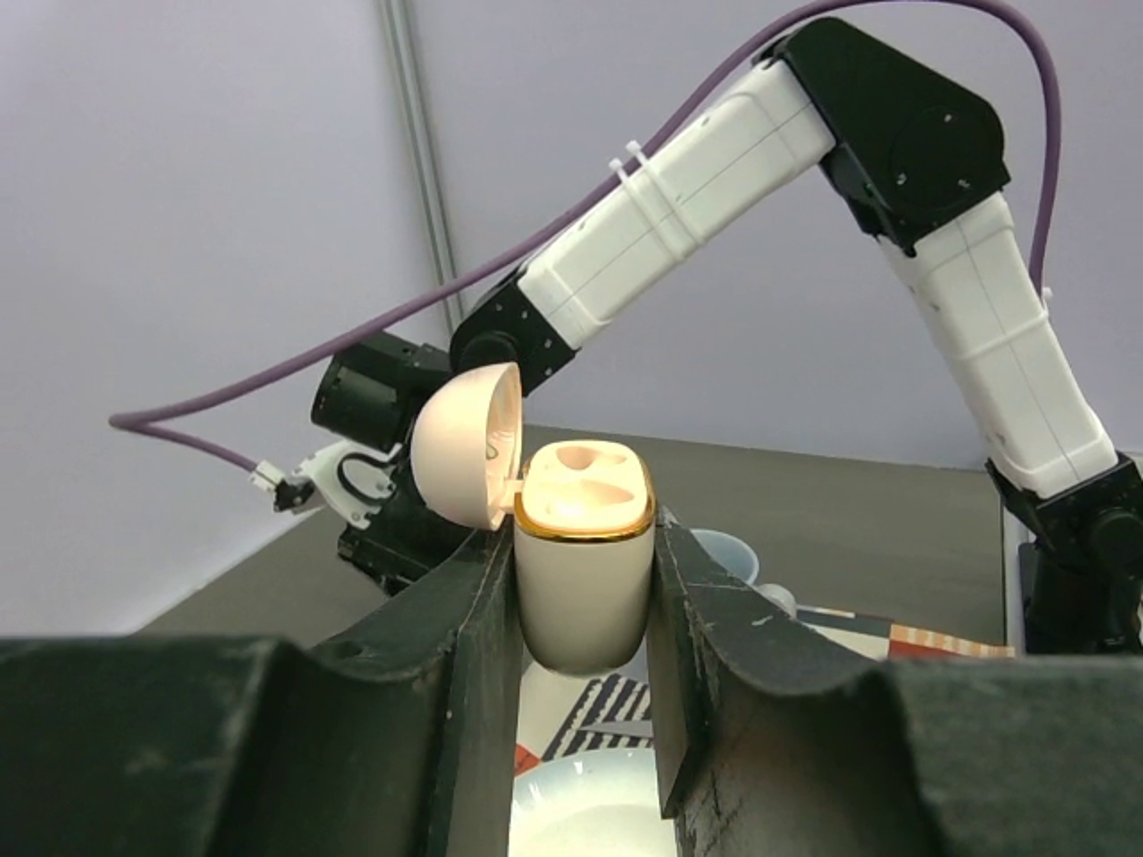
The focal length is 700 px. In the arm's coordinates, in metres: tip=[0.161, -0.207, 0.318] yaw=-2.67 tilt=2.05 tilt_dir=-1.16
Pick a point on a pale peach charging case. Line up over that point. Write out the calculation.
Pale peach charging case: at (581, 500)
Spot straight below the gripper: below the image
Error right in the image: about 0.002 m
Error up in the image: about -0.023 m (measured in the arm's xy plane; from this camera angle, the point appears above the landing spot)
Image right, in the arm's axes = (cos(yaw), sin(yaw)) = (cos(-2.67), sin(-2.67)) = (-0.891, -0.454)
Image up, in the arm's axes = (-sin(yaw), cos(yaw)) = (0.454, -0.891)
Move = error right * image right + error up * image up = 0.002 * (-0.891, -0.454) + (-0.023) * (0.454, -0.891) = (-0.012, 0.020) m
Target = tip + move = (0.161, -0.207) + (-0.012, 0.020) = (0.149, -0.187) m
Distance to move = sqrt((-0.012)^2 + 0.020^2) = 0.023 m
Lined up to begin with (within 0.02 m)? 0.023 >= 0.02, so no
